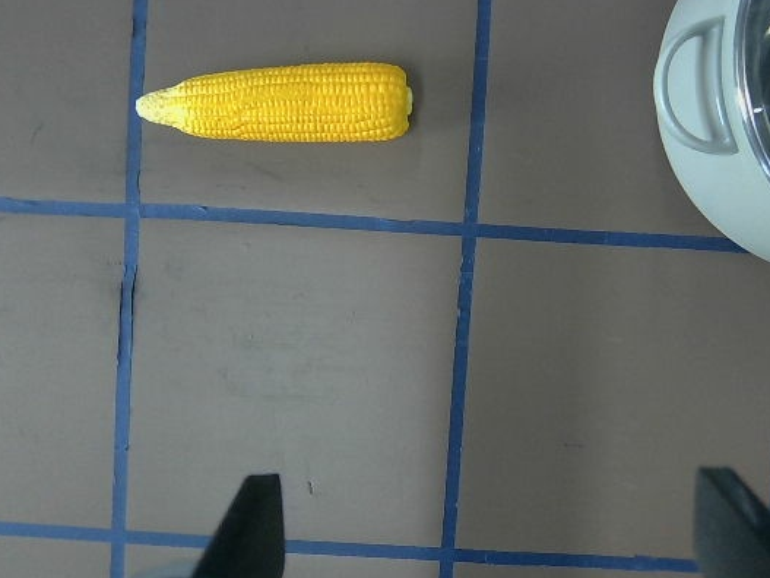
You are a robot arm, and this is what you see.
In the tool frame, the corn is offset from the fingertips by 10.8cm left, 11.7cm up and 28.6cm forward.
